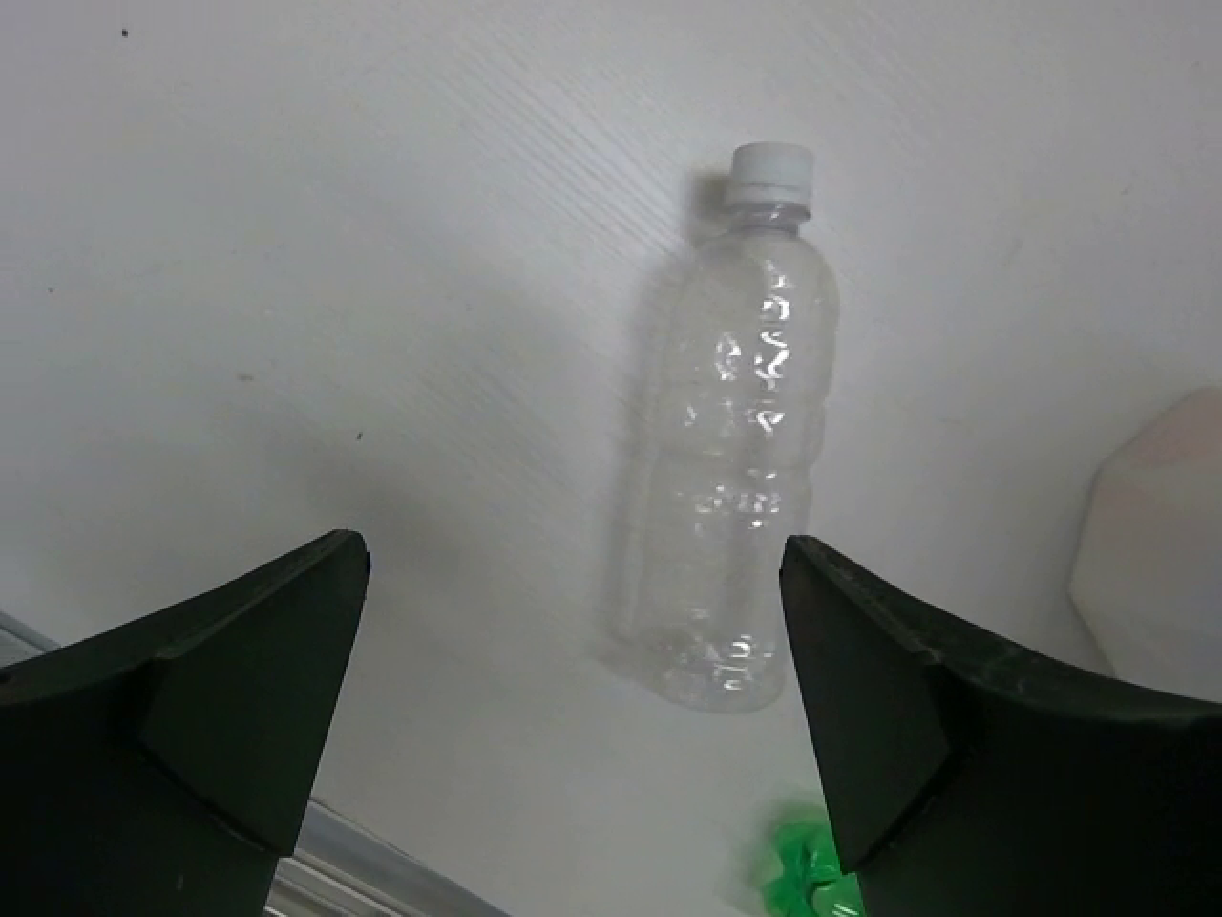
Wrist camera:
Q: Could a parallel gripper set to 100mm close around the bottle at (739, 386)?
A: Yes.
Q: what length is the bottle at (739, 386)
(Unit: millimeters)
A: 245mm.
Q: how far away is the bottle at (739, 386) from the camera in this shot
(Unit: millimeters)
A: I'd say 319mm.
